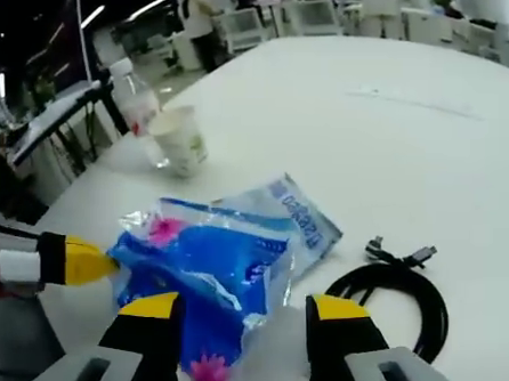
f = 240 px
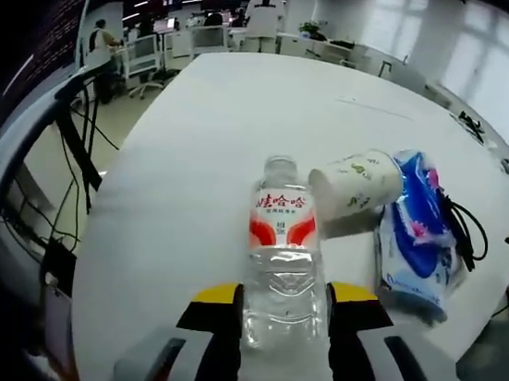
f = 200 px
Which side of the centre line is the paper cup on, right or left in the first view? left
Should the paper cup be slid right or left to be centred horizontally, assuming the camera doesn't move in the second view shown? left
